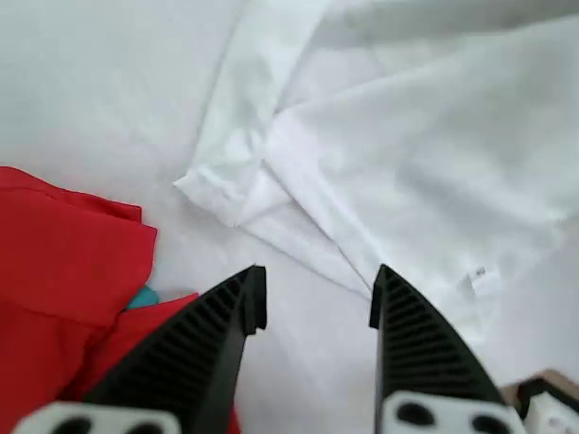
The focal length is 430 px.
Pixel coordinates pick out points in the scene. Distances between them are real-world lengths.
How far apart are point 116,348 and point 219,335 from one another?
0.168 metres

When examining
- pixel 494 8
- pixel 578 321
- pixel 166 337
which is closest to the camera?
pixel 166 337

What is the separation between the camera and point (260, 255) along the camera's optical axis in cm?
25.1

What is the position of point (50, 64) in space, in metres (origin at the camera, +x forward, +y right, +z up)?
(0.238, -0.133, 0.085)

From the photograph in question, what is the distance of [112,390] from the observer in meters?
0.083

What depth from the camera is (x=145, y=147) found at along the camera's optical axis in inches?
9.58

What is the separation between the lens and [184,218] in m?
0.252

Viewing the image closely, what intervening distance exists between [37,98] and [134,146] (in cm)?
6.2

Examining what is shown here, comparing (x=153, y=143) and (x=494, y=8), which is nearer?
(x=494, y=8)

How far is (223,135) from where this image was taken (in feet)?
0.776

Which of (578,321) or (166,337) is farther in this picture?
(578,321)

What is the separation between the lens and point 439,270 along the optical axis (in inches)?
9.47

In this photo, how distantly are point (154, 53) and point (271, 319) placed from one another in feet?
0.541

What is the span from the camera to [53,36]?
234 millimetres

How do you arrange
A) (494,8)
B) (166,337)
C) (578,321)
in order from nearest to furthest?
(166,337) → (494,8) → (578,321)

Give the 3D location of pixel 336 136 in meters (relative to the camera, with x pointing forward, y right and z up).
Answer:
(0.229, 0.025, 0.043)

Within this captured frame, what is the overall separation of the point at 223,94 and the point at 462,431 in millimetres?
201

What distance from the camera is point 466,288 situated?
0.791 ft

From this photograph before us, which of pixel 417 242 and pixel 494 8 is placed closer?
pixel 494 8

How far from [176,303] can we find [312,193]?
104mm

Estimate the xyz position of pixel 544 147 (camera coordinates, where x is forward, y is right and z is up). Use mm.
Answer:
(219, 129, 35)

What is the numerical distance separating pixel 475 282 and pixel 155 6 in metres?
0.228

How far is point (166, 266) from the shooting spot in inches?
10.24
